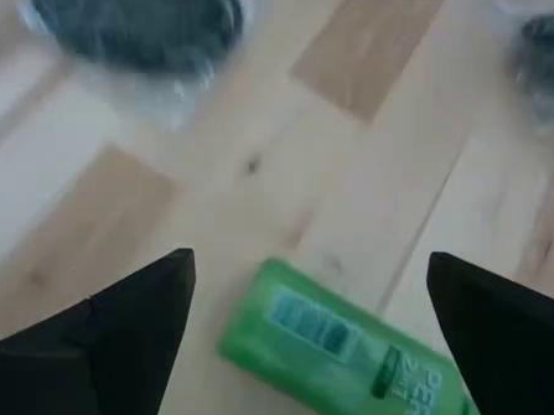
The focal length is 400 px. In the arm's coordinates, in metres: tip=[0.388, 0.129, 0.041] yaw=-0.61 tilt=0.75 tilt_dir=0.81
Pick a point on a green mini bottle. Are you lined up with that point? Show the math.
Green mini bottle: pixel (332, 357)
Where the gripper would land if lowered vertically: (292, 286)
Error right in the image ≈ 0.012 m
Error up in the image ≈ -0.023 m
Image right, in the arm's axes = (cos(yaw), sin(yaw)) = (cos(-0.61), sin(-0.61)) = (0.820, -0.573)
Image up, in the arm's axes = (-sin(yaw), cos(yaw)) = (0.573, 0.820)
Move = error right * image right + error up * image up = 0.012 * (0.820, -0.573) + (-0.023) * (0.573, 0.820) = (-0.003, -0.026) m
Goal = tip + move = (0.388, 0.129) + (-0.003, -0.026) = (0.385, 0.103) m
Length of the move = sqrt((-0.003)^2 + (-0.026)^2) = 0.026 m
Lined up (within 0.02 m)? 0.026 >= 0.02, so no
